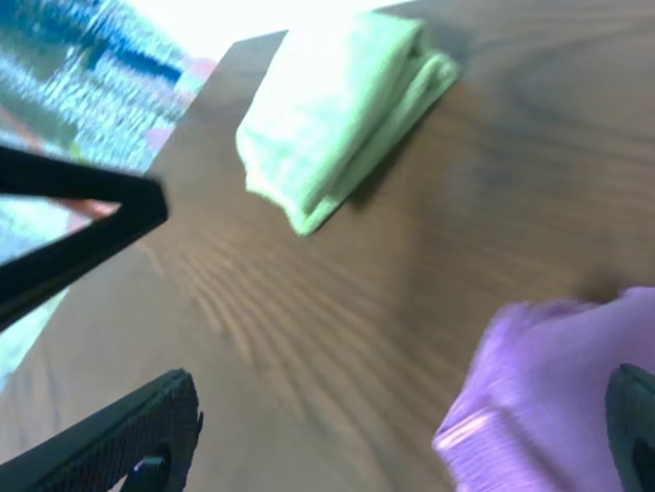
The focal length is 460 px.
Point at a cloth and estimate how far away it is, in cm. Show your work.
Location: (358, 75)
Opposite edges: (249, 190), (405, 20)
Apparent size = √((405 − 249)² + (190 − 20)²) = 231 px
Real size ≈ 16.6 cm
Distance = focal length × real size ÷ apparent size = 460 × 16.6 ÷ 231 = 33.1 cm
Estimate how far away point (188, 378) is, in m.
0.094
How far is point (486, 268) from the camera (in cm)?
24.1
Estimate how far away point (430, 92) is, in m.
0.327
